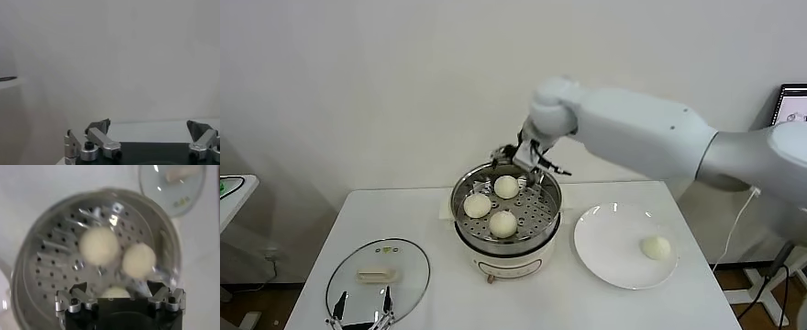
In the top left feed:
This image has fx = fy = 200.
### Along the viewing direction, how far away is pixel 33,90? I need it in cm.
83.6 cm

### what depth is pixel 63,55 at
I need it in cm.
76.9 cm

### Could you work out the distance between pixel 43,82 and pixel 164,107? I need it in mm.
470 mm

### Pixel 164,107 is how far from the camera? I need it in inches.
26.9 in

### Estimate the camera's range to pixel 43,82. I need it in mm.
817 mm

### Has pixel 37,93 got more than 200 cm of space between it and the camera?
no

